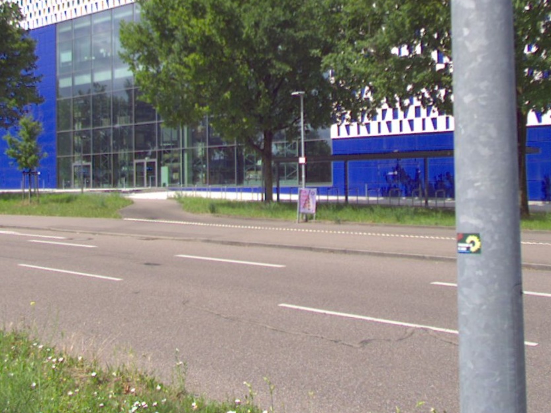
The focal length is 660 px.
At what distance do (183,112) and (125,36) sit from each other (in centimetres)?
460

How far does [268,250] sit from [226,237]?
2.87 m

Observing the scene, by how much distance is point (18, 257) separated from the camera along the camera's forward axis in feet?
45.5

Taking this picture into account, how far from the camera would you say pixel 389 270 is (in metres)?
12.7

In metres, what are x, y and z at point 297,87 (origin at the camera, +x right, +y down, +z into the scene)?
(0.93, -5.16, 29.18)

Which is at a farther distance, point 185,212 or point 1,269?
point 185,212

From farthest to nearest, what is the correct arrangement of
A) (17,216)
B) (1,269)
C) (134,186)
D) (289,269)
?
(134,186) > (17,216) > (289,269) > (1,269)

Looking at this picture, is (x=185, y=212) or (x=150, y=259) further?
(x=185, y=212)

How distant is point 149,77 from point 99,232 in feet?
32.0

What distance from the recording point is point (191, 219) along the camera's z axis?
27.2 meters

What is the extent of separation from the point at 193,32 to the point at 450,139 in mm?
19191

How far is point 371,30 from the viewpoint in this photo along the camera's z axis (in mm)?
25760

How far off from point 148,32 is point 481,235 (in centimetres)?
1775

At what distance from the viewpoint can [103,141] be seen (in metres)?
77.5

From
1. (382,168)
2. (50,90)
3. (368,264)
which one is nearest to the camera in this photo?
(368,264)

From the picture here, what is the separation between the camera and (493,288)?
10.3 m

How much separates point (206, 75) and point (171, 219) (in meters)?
5.97

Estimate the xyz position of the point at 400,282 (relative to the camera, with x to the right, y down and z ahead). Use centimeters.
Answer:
(200, 118, 1085)

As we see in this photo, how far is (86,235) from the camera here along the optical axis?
22240 millimetres

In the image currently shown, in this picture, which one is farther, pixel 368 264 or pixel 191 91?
pixel 191 91

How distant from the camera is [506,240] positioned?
17.8 metres

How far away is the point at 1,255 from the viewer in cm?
1389

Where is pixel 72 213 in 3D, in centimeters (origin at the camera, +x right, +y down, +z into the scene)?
(-957, 33, 3060)
